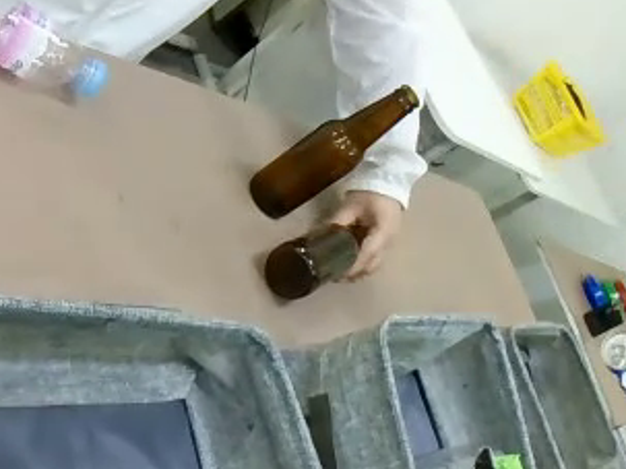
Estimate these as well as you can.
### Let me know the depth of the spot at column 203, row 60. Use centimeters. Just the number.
271.0

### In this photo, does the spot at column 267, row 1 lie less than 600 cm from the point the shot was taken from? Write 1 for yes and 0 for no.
1

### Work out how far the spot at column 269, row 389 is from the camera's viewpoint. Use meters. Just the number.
0.527

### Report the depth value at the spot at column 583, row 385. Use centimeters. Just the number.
108.9

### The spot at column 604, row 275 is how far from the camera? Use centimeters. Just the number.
256.1

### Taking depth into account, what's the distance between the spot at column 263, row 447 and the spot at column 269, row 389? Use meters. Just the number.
0.044

